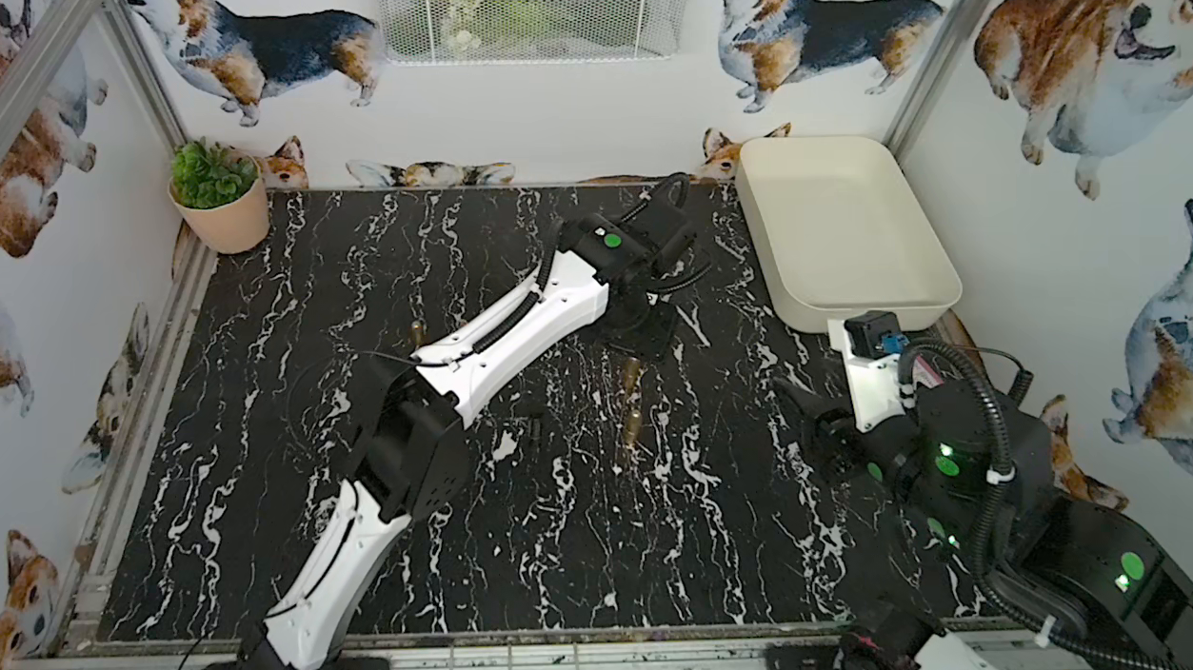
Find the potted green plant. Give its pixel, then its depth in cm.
(219, 187), 105.5 cm
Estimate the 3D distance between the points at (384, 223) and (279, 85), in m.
0.273
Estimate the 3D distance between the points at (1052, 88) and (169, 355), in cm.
124.7
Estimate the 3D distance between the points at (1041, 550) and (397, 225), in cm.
94.2
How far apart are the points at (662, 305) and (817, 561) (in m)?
0.365
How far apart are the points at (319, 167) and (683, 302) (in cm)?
66.5
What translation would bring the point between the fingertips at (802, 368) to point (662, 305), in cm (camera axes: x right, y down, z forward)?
-10.4, -4.9, 13.0
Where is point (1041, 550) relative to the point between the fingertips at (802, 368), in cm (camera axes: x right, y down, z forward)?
6.8, 8.1, -21.1
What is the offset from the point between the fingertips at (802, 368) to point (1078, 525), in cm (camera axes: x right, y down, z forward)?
9.5, 6.7, -20.7
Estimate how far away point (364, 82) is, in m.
1.109
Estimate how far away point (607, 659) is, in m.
0.786
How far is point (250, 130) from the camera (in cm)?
117.5
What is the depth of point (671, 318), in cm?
78.9
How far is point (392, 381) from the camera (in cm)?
55.3
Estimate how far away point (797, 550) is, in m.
0.851
